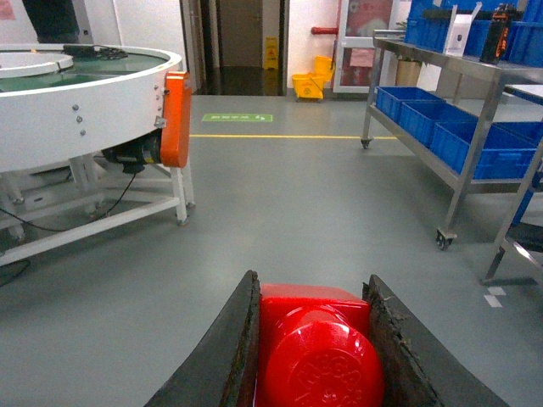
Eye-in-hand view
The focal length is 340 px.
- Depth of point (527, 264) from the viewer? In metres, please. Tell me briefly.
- About 1.33 metres.
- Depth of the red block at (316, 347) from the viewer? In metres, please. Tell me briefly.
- About 0.07 metres.
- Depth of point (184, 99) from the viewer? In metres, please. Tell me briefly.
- About 1.59 metres.
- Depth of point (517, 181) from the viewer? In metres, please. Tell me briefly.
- About 1.65 metres.
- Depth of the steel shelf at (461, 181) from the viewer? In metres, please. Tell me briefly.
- About 1.62 metres.
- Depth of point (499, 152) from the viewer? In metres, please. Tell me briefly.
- About 1.58 metres.
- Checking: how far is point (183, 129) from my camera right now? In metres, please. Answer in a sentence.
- The camera is 1.61 metres from point (183, 129).
